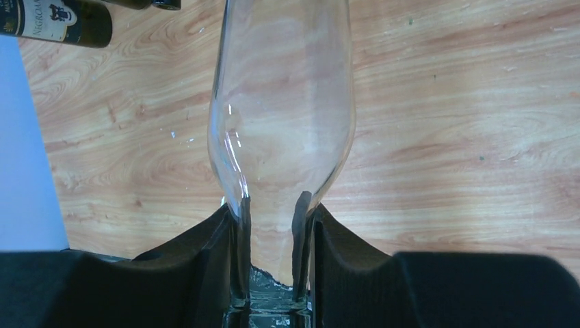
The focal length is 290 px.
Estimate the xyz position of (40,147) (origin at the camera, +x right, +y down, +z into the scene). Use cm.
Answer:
(-62.0, -3.8, 73.2)

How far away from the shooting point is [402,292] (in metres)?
0.031

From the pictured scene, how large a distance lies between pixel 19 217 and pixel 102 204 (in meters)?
0.271

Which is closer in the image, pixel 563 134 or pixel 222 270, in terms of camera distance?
pixel 222 270

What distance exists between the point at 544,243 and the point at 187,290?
298mm

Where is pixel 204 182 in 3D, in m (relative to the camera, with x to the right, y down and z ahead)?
(-0.122, 0.029, 0.436)

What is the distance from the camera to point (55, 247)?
749 mm

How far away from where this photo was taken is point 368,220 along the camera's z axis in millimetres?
315

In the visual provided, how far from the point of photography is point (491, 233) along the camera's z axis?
0.846ft

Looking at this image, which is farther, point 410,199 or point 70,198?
point 70,198

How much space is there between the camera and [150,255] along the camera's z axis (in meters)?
0.073

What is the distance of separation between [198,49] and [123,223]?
385 mm

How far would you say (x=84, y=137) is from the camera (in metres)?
0.598

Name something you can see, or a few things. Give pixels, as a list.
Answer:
- clear glass wine bottle [284,102]

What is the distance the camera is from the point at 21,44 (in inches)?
26.43

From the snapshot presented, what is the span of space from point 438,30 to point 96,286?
11.65 inches

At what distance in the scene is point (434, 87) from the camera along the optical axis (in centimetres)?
26.2

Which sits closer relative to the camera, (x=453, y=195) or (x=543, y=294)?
(x=543, y=294)
